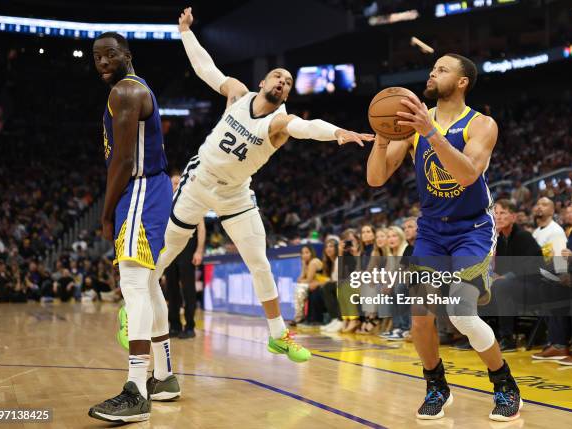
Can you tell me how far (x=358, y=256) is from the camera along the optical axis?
1044cm

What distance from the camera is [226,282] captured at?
1533cm

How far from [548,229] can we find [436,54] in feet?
80.0

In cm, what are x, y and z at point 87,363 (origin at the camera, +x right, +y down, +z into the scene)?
(-187, 140, 663)

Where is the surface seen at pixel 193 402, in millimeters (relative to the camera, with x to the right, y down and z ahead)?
(-616, 1253, 4701)

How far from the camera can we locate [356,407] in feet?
14.6

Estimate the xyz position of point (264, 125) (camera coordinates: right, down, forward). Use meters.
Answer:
(-0.15, -0.63, 5.02)

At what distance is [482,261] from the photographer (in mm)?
4075

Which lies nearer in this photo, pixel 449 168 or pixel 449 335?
pixel 449 168

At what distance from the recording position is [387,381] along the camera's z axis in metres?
5.55

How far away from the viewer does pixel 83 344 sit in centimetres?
841

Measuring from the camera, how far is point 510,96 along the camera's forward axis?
31.7 meters

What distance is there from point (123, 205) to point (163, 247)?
39cm

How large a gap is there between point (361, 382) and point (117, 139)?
2710mm

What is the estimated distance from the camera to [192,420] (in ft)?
13.5

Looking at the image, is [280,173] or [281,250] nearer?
[281,250]

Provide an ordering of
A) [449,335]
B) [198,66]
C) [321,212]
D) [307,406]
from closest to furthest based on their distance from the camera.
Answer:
[307,406]
[198,66]
[449,335]
[321,212]

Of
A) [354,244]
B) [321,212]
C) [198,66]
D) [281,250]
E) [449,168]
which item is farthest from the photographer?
[321,212]

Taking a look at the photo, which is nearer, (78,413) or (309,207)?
(78,413)

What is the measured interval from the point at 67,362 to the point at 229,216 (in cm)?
255

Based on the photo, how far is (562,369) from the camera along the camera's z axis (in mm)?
6268

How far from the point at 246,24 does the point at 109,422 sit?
3024 centimetres

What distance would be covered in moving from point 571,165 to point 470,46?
43.8ft
